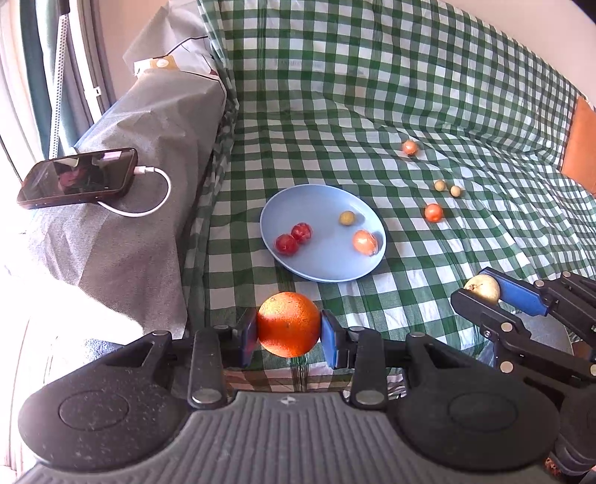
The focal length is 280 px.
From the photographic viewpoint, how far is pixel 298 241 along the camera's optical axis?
1.321 feet

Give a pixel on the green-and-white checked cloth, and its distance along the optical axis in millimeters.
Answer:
(373, 93), 642 millimeters

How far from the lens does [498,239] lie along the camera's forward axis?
18.69 inches

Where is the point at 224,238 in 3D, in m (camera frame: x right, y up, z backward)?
(-0.099, 0.016, -0.408)

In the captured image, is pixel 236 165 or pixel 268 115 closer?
pixel 236 165

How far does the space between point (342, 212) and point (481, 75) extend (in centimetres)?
69.2

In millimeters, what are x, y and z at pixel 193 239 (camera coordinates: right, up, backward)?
(-134, 13, -371)

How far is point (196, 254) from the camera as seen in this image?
359mm

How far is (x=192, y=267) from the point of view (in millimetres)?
346

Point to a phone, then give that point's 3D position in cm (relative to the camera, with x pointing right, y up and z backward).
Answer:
(78, 182), at (-22.4, 7.0, -22.5)

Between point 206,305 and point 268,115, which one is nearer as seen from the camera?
point 206,305

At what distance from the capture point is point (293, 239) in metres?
0.389

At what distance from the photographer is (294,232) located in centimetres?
40.1

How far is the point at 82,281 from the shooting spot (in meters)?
0.188

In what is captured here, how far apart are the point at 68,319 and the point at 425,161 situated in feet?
2.449

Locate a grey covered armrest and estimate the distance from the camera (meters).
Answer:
(149, 156), 0.300 meters

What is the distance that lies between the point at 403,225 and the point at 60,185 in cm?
52.1

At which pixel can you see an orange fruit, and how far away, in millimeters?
(289, 324), 129 millimeters

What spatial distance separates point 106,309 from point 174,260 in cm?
9.3

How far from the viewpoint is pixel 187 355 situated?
0.087 meters

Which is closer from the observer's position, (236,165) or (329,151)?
(236,165)

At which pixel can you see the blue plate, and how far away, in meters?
[324,266], 0.393 meters
